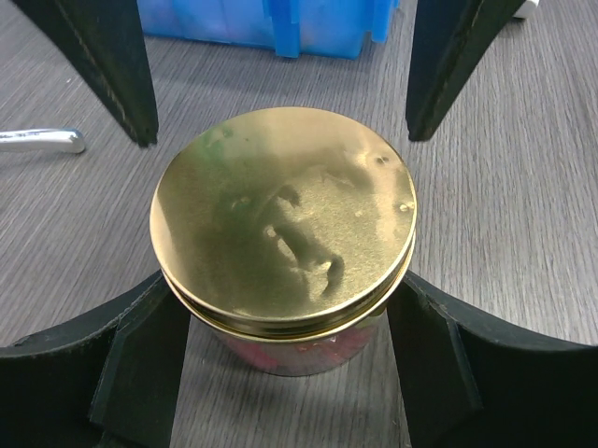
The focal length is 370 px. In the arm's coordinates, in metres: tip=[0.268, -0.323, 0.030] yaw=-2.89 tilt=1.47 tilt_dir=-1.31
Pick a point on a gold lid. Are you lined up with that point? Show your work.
Gold lid: pixel (283, 212)
Where the gripper would land if it went straight down: (291, 270)
Offset right in the picture: about 0.002 m
Offset up in the picture: about -0.005 m, ignoring height (the point only appears above the landing spot because of the viewpoint)
Picture right, in the arm's axes = (cos(yaw), sin(yaw)) = (cos(-2.89), sin(-2.89)) = (-0.969, -0.249)
Picture up, in the arm's axes = (-sin(yaw), cos(yaw)) = (0.249, -0.969)
Move = offset right * picture right + offset up * picture up = 0.002 * (-0.969, -0.249) + (-0.005) * (0.249, -0.969) = (-0.003, 0.004) m
Goal = tip + move = (0.268, -0.323) + (-0.003, 0.004) = (0.265, -0.319) m
Distance to move = sqrt((-0.003)^2 + 0.004^2) = 0.005 m
Lined up (within 0.02 m)? 0.005 < 0.02, so yes
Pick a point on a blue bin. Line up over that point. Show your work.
Blue bin: pixel (293, 27)
Where the gripper would land if it went straight down: (291, 270)
Offset right in the picture: about 0.001 m
Offset up in the picture: about 0.169 m
Picture right, in the arm's axes = (cos(yaw), sin(yaw)) = (cos(-2.89), sin(-2.89)) = (-0.969, -0.249)
Picture up, in the arm's axes = (-sin(yaw), cos(yaw)) = (0.249, -0.969)
Move = offset right * picture right + offset up * picture up = 0.001 * (-0.969, -0.249) + 0.169 * (0.249, -0.969) = (0.041, -0.164) m
Goal = tip + move = (0.268, -0.323) + (0.041, -0.164) = (0.309, -0.487) m
Distance to move = sqrt(0.041^2 + (-0.164)^2) = 0.169 m
Lined up to begin with (within 0.02 m)? 0.169 >= 0.02, so no
